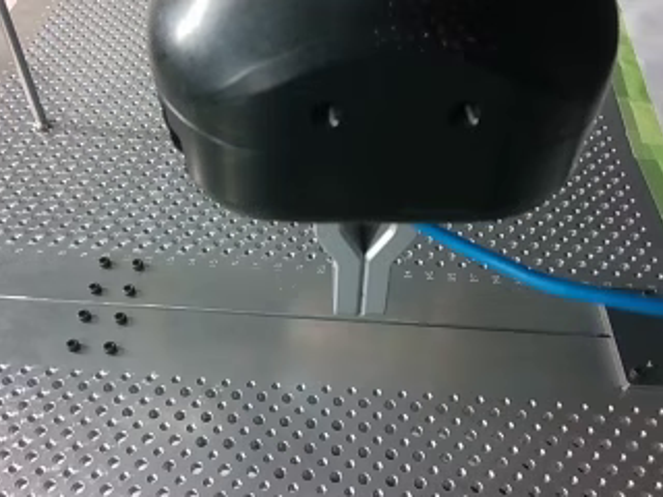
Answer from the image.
Q: How far into the scene is the surface at <624, 396>, counting from the camera? Tell me briefly.
A: Around 0.501 meters.
Q: What's farther from the viewpoint: the surface at <421, 444> or the surface at <657, 264>? Tell me briefly.
A: Farther: the surface at <657, 264>
Q: If you measured straight from the surface at <624, 396> to the surface at <185, 282> with a ruler, what would you get? Tell me briefly.
A: Straight line: 0.376 meters.
Q: please estimate depth for the surface at <69, 386>
Tell me briefly.
A: It's roughly 0.484 meters from the lens.
Q: What's the distance from my viewpoint to the surface at <185, 282>? Tell me briefly.
A: I'd estimate 0.559 meters.
Q: What's the depth to the surface at <88, 228>? Tell me briefly.
A: The depth is 0.598 meters.
Q: Find the distance between the surface at <137, 351> and the camera. Tell me briefly.
A: The camera is 0.509 meters from the surface at <137, 351>.
